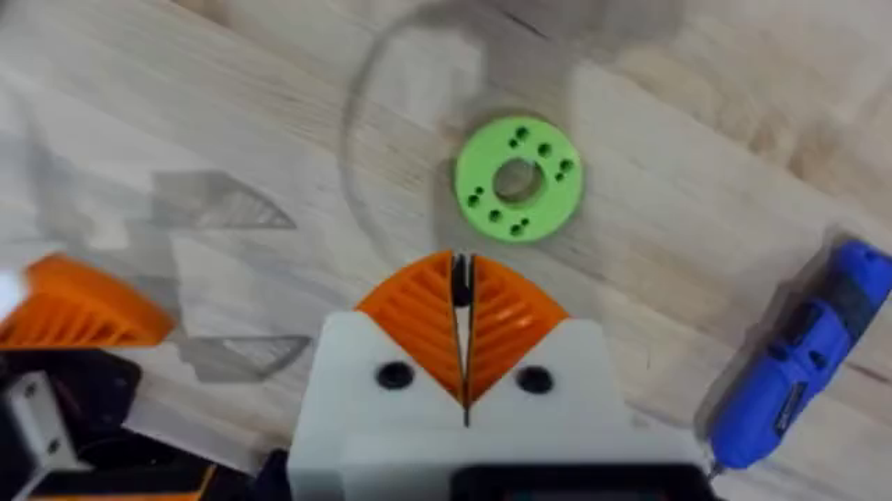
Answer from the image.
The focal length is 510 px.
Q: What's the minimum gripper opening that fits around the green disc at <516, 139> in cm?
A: ~8.8 centimeters
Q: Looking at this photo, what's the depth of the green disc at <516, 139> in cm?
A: ~34.4 centimeters
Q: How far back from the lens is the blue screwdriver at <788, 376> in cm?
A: ~38.9 centimeters
